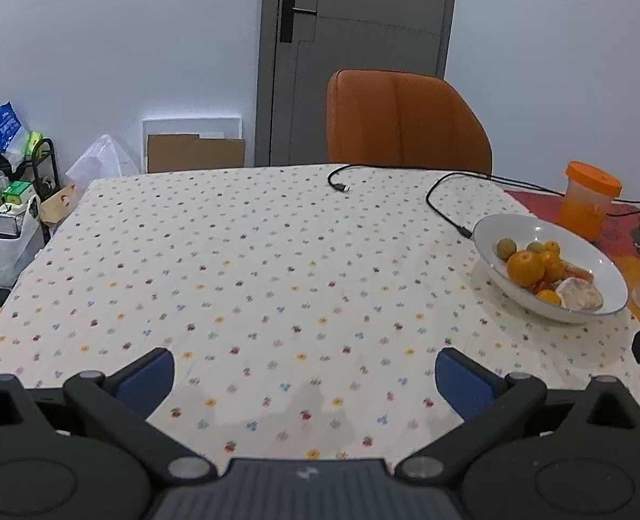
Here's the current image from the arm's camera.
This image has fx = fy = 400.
[INFO] distance camera to the orange chair at (405, 124): 851 millimeters
[INFO] farther from camera (pixel (276, 134) vs the table at (258, 274)): Pixel (276, 134)
[INFO] depth of pixel (235, 311): 344 millimeters
[INFO] pixel (439, 29) distance to camera: 1625 millimeters
[INFO] viewer distance to pixel (350, 272): 413 millimeters
[INFO] pixel (219, 50) depth (from camera): 1529 millimeters
[INFO] dist pixel (266, 37) to pixel (235, 311): 1561 millimeters
